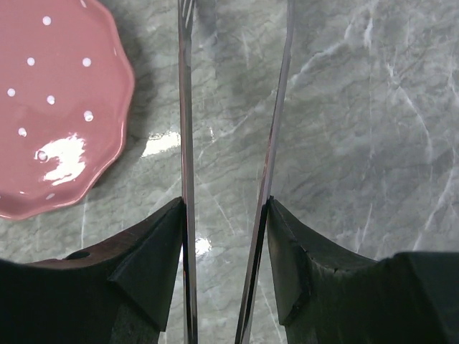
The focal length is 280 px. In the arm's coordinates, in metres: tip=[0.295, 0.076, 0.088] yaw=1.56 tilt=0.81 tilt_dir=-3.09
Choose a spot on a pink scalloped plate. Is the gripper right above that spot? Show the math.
Pink scalloped plate: pixel (67, 74)
Spot straight below the gripper: (236, 186)
Error right in the picture ≈ -0.131 m
Error up in the picture ≈ 0.089 m
Picture right, in the arm's axes = (cos(yaw), sin(yaw)) = (cos(1.56), sin(1.56)) = (0.011, 1.000)
Picture up, in the arm's axes = (-sin(yaw), cos(yaw)) = (-1.000, 0.011)
Move = error right × picture right + error up × picture up = -0.131 × (0.011, 1.000) + 0.089 × (-1.000, 0.011) = (-0.090, -0.130) m
Goal = tip + move = (0.295, 0.076) + (-0.090, -0.130) = (0.205, -0.054) m
Length of the move = √((-0.090)² + (-0.130)²) = 0.158 m
Lined up (within 0.02 m)? 0.158 ≥ 0.02, so no
